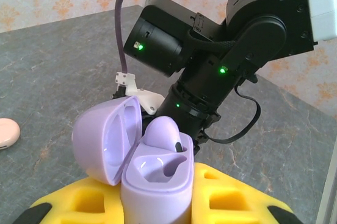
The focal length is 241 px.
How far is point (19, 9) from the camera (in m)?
0.56
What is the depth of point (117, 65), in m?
0.56
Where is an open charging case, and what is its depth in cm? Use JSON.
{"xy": [158, 187], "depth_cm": 6.1}
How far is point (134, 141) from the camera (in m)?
0.09
